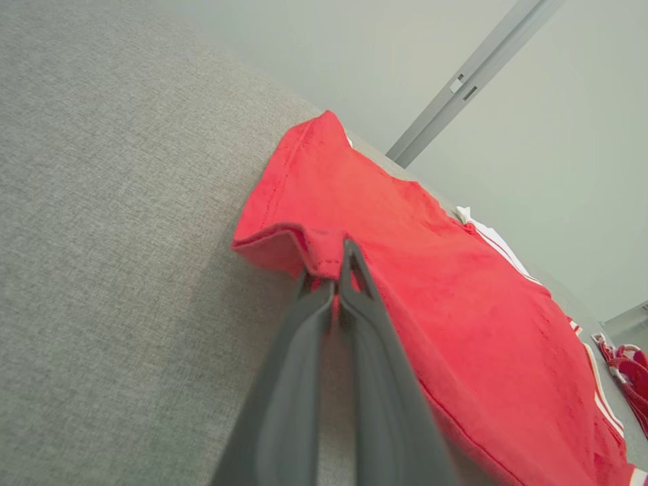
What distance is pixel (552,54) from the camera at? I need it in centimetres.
64.2 cm.
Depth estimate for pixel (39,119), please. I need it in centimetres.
17.1 cm.
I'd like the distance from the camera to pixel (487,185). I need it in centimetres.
84.4 cm.
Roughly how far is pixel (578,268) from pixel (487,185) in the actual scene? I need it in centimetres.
45.5 cm.
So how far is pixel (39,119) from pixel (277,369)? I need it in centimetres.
20.3 cm.
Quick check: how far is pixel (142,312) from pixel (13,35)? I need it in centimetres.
20.9 cm.
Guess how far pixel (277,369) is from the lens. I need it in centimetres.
6.4 cm.
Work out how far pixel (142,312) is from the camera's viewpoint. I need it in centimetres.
14.8 cm.
